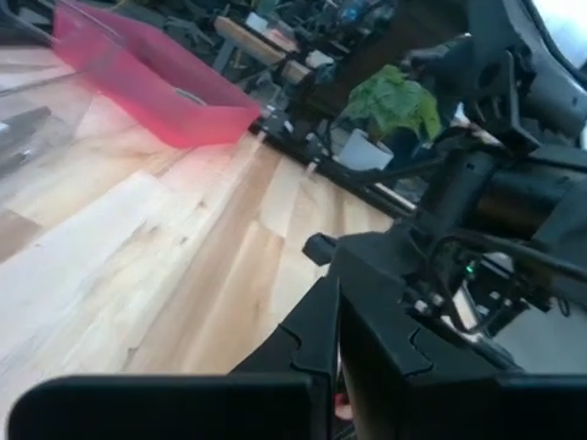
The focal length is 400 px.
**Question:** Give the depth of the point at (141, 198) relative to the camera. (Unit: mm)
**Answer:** About 388mm from the camera.

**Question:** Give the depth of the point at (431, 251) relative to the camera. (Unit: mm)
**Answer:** About 256mm from the camera.

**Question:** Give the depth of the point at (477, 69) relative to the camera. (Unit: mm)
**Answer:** About 266mm from the camera.

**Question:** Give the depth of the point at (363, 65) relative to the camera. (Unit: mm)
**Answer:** About 585mm from the camera.

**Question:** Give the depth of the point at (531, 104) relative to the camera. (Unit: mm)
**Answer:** About 250mm from the camera.

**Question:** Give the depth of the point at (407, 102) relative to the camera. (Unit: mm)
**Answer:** About 726mm from the camera.

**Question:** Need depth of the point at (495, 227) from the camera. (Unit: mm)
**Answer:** Close to 233mm.

